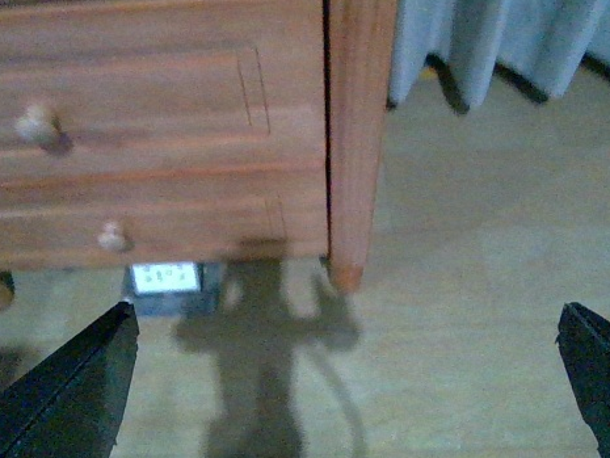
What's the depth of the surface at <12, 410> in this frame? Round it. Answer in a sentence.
The depth of the surface at <12, 410> is 0.07 m.
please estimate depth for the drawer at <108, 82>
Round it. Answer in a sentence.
The drawer at <108, 82> is at a depth of 0.31 m.
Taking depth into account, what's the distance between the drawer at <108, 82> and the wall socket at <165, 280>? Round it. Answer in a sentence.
Taking depth into account, the drawer at <108, 82> and the wall socket at <165, 280> are 0.34 m apart.
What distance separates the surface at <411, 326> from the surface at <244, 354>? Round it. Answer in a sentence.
The real-world distance between the surface at <411, 326> and the surface at <244, 354> is approximately 0.19 m.
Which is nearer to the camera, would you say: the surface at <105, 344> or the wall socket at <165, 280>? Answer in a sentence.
The nearer to the camera, of the surface at <105, 344> and the wall socket at <165, 280>, is the surface at <105, 344>.
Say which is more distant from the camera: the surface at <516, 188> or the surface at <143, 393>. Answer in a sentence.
Between the surface at <516, 188> and the surface at <143, 393>, the greater distance from the camera belongs to the surface at <516, 188>.
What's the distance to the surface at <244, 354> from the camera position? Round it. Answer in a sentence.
From the lens, the surface at <244, 354> is about 0.59 m away.
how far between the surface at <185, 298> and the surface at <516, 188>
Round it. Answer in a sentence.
The surface at <516, 188> lies at a distance from the surface at <185, 298> of about 0.45 m.
